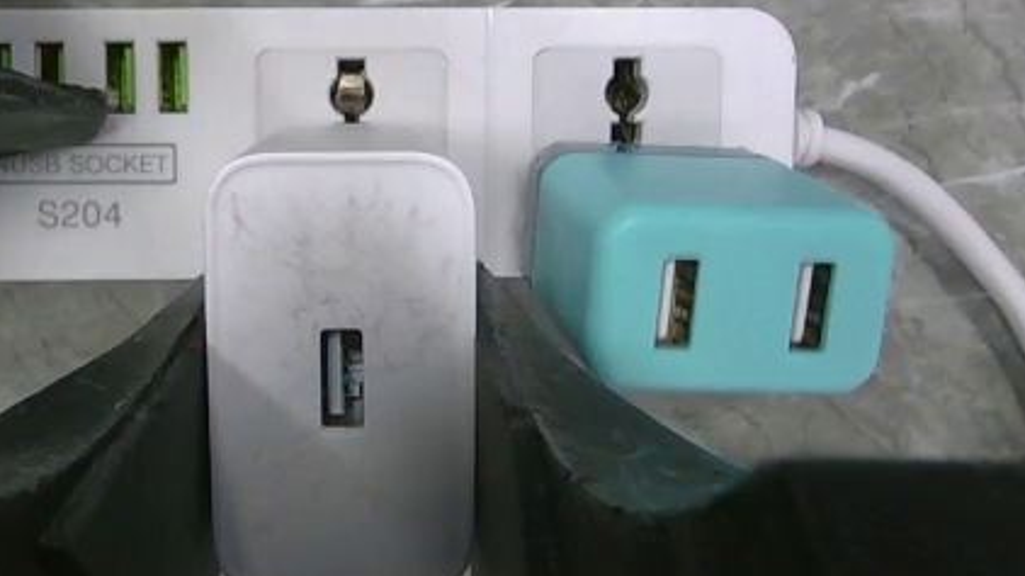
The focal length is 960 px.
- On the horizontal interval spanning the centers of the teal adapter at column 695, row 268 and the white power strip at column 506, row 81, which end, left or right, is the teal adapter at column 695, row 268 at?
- right
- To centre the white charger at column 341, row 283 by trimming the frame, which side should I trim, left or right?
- right
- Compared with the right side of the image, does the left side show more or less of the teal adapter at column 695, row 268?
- less
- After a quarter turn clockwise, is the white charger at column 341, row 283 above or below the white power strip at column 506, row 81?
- above
